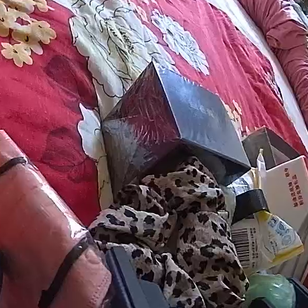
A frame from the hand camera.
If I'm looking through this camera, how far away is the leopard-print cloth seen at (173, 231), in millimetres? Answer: 160 millimetres
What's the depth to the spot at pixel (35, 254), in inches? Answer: 4.0 inches
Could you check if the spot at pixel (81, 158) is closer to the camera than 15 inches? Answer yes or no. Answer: Yes
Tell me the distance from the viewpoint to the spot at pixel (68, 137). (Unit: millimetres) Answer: 198 millimetres
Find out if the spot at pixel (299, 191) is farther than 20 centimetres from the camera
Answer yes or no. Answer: Yes
